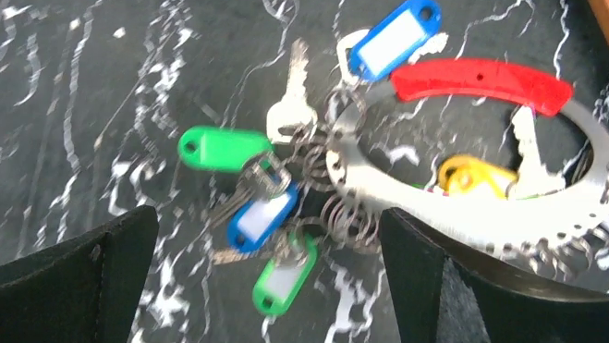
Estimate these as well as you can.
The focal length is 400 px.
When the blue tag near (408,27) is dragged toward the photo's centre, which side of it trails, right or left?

right

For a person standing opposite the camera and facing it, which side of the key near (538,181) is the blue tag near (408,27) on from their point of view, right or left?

right

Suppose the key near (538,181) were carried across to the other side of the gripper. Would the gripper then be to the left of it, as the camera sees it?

no

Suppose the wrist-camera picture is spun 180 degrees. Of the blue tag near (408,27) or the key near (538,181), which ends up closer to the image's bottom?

the blue tag

